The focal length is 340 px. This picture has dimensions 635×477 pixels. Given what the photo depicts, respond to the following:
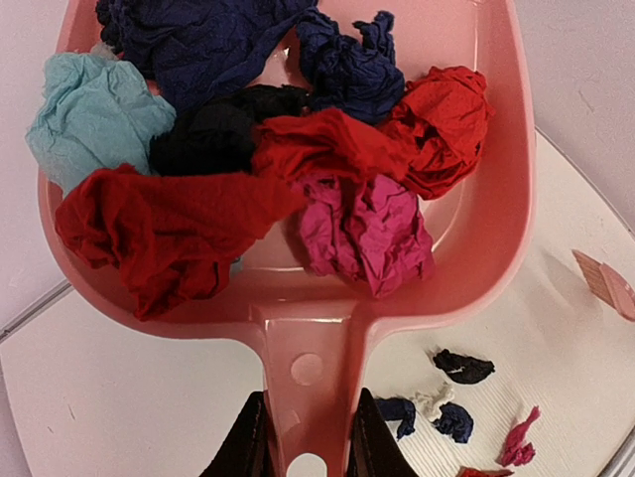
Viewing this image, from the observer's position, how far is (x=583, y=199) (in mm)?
460

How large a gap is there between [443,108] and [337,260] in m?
0.055

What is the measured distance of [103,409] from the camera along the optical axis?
0.384 metres

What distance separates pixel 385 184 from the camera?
89mm

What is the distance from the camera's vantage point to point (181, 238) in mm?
72

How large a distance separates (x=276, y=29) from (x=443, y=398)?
42.0cm

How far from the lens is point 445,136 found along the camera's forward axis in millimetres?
92

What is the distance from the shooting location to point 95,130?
0.075 metres

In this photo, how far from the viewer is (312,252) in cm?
9.2

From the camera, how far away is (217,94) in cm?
9.1

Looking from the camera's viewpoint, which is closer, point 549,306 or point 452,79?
point 452,79

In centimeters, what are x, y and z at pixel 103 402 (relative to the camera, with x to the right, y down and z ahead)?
(-29.8, 24.8, 38.9)

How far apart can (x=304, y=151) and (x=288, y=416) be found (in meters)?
0.066

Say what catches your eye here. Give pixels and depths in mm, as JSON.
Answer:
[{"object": "dustpan", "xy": [491, 219], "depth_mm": 92}]

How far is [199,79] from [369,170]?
0.055 metres

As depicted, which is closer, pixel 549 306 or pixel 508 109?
pixel 508 109

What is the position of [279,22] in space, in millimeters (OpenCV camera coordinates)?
(-9, -66, 92)

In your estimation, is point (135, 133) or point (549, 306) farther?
point (549, 306)
